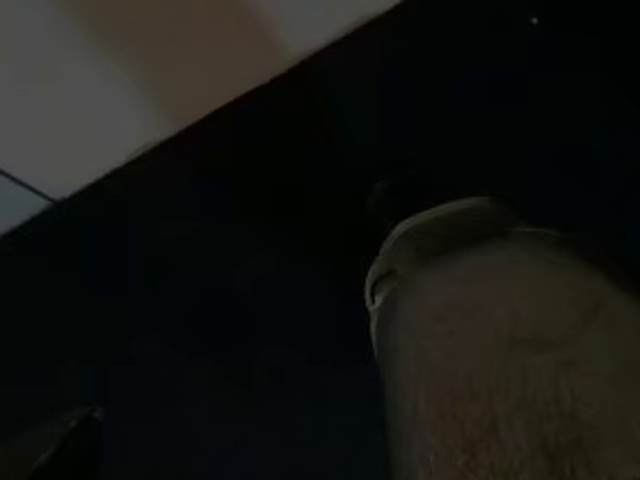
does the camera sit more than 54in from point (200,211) no
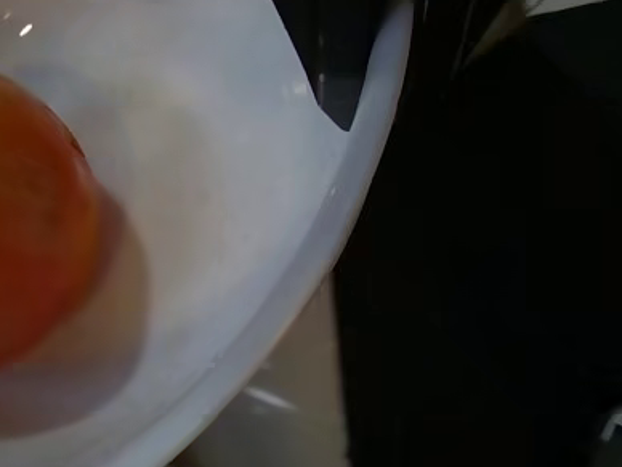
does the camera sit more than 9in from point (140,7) no
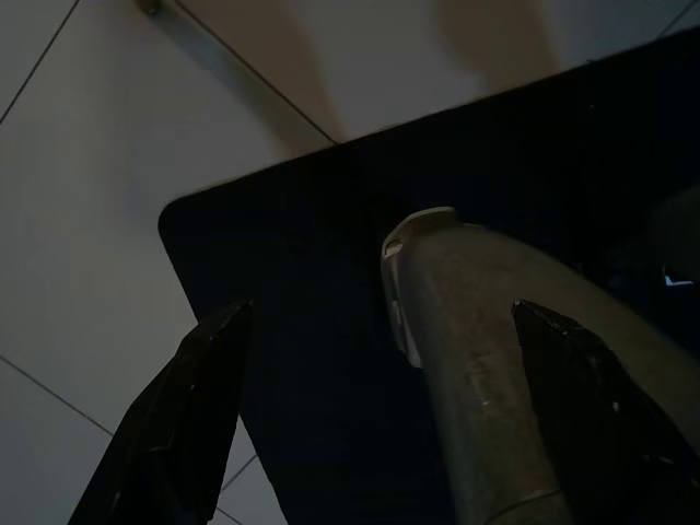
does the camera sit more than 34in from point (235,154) no
